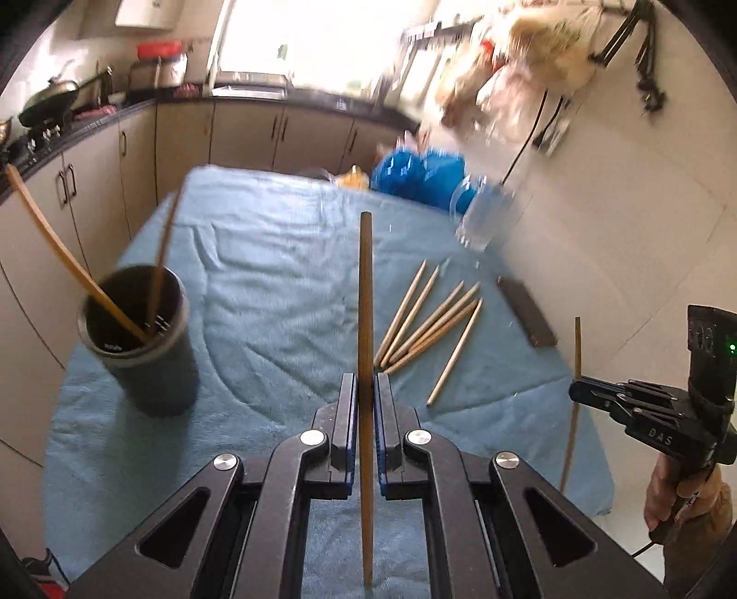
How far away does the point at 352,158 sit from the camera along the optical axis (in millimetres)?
1354

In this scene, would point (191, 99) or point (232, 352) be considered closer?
point (232, 352)

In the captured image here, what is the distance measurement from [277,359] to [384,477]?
209 millimetres

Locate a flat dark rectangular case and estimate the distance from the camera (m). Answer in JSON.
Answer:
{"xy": [528, 314], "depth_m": 0.458}

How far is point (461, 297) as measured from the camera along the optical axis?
0.431 m

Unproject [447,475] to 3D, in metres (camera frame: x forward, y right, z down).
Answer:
(0.060, 0.021, 0.042)

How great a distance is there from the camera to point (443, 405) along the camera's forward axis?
280 millimetres

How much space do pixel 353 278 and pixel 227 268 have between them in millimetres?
165

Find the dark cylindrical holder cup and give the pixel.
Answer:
(143, 341)

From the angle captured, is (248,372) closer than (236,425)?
No

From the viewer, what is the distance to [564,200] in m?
0.521

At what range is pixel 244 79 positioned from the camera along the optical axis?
4.194 feet

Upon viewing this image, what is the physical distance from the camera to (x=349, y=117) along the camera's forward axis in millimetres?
1194

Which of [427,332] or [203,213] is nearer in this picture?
[427,332]

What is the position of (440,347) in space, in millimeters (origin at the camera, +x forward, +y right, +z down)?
(340, 92, 49)

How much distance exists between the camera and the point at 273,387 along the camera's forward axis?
23.6 centimetres

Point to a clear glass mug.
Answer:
(484, 217)

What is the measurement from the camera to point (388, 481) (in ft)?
0.215

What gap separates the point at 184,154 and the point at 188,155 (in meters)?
0.031

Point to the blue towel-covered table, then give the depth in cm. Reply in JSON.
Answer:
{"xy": [258, 258], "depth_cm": 34.3}

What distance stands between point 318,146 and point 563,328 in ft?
4.434
